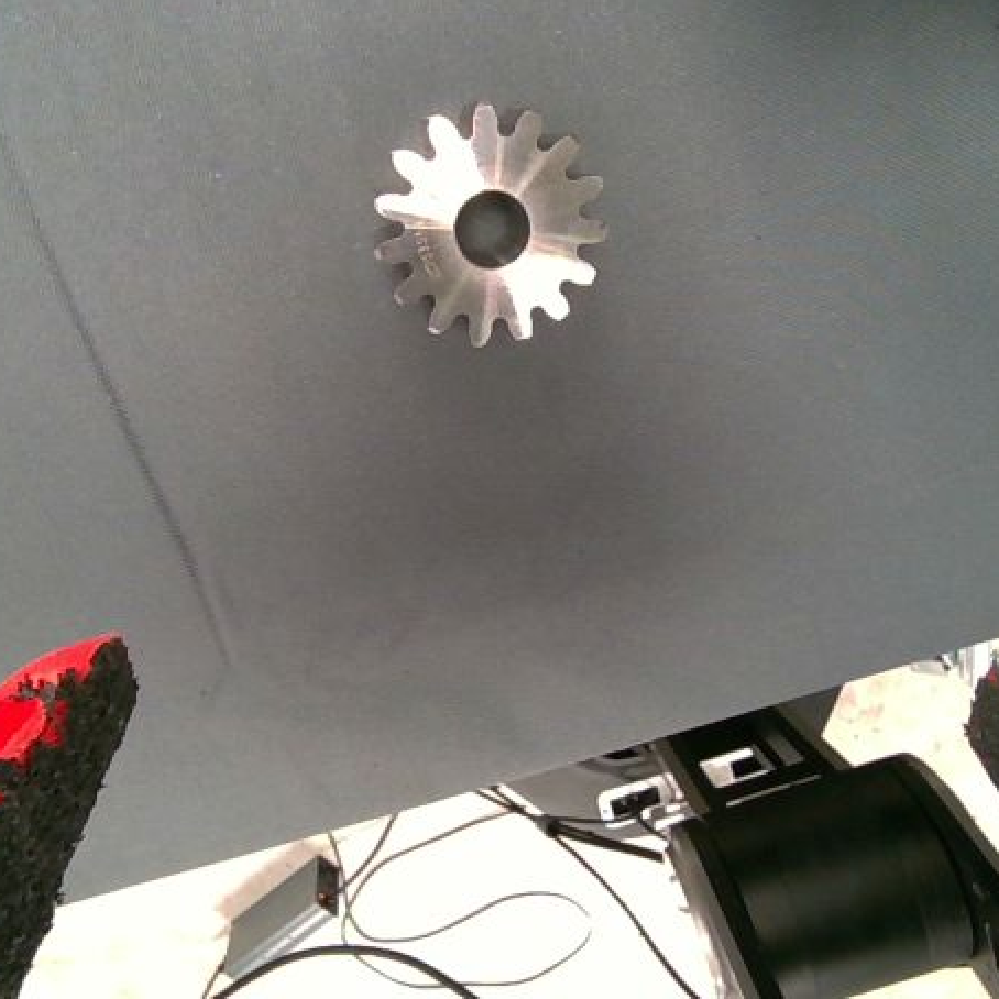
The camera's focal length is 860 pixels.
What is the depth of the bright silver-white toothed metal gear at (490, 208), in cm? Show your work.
True size ≈ 4.9 cm
Edge pixels: (490, 106), (490, 335)
Apparent size = 335 - 106 = 229 px
Depth = focal length · true size / apparent size = 860 · 4.9 / 229 = 18.4 cm
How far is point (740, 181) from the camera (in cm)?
22.3
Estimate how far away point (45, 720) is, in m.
0.077
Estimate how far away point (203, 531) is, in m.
0.242
